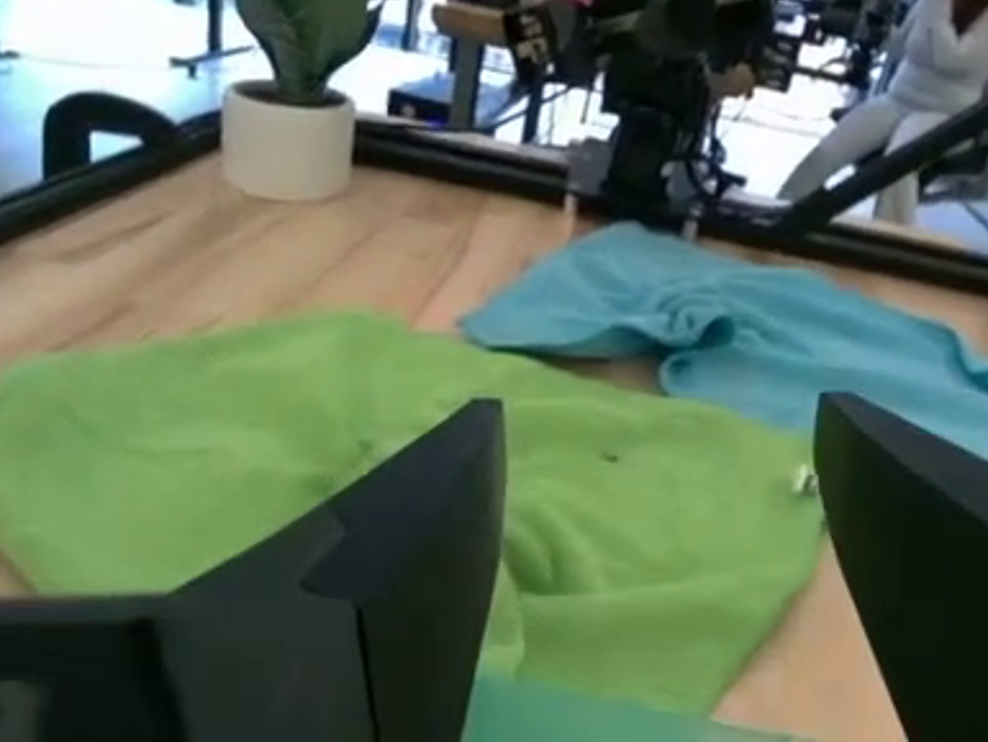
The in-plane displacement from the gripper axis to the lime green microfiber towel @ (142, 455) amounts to 19.1 cm to the left and 12.5 cm down.
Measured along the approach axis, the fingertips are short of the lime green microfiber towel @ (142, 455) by 19.8 cm.
